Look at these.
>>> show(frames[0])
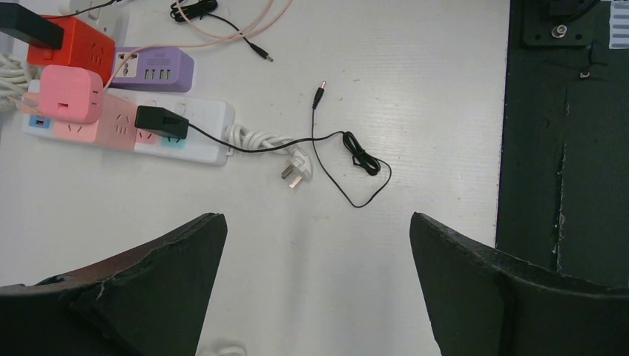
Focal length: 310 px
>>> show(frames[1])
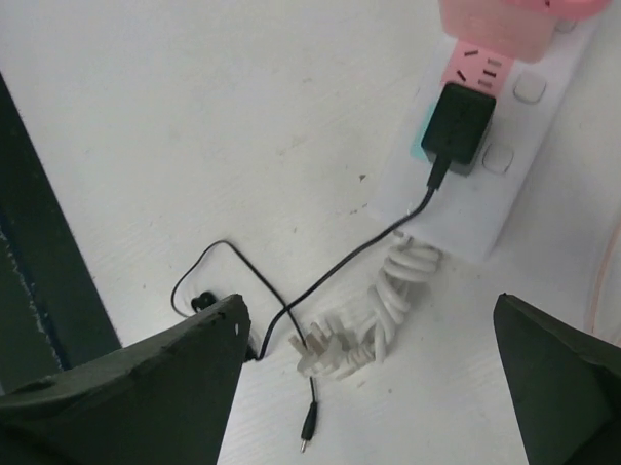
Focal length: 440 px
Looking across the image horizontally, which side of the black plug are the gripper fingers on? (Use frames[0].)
Right.
